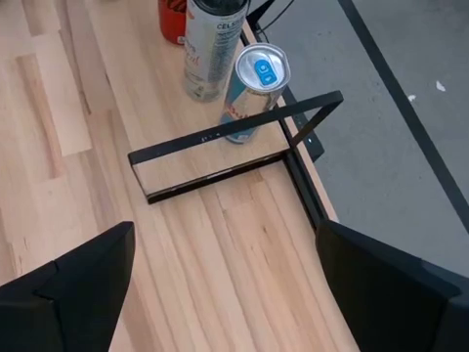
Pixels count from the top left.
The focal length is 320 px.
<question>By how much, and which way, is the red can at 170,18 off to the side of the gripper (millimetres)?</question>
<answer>47 left</answer>
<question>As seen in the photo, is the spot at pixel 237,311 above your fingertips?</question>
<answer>no</answer>
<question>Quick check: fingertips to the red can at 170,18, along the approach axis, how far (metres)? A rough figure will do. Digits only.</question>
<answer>0.34</answer>
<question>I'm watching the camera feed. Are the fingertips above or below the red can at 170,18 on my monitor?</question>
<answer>below</answer>
